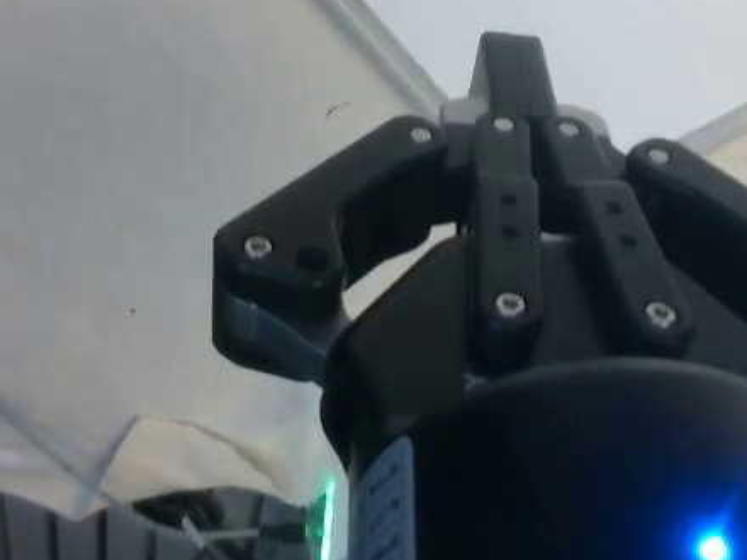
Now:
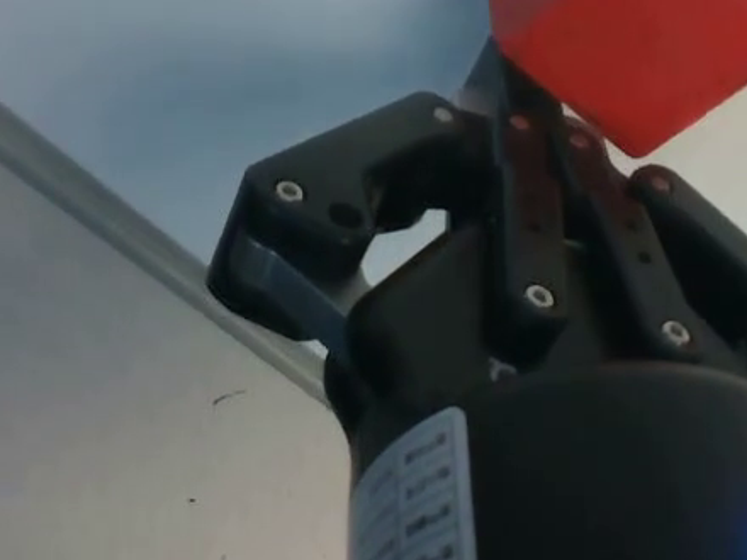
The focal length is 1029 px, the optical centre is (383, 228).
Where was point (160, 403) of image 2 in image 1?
[288, 108]
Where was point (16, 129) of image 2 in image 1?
out of view
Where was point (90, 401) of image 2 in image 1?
[238, 103]
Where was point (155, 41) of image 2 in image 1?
out of view
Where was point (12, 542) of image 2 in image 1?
[166, 246]
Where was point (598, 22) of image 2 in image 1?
out of view
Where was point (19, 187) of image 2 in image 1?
out of view
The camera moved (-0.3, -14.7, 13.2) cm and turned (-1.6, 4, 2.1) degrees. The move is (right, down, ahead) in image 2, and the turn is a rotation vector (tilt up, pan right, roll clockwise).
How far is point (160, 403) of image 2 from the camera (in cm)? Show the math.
Same point in image 1: (288, 108)
Lens distortion: small
Corrected for the turn = (288, 108) rotated by (1.6, -4, -2.1) degrees = (210, 82)
Shift in y = 82 − 403 = -321 px
Pixels from centre = 82 − 228 = -146 px
Depth = (focal length × move down − pixels from centre × move ahead) / shift = (1029 × (-14.7) − (-146) × 13.2) / (-321) = (-15126.3 − (-1927.2)) / (-321) = -13199.1 / (-321) = 41.1 cm
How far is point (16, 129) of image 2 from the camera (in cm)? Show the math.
Same point in image 1: out of view, so can't triangulate
Depth by eye ≈ 30.3 cm
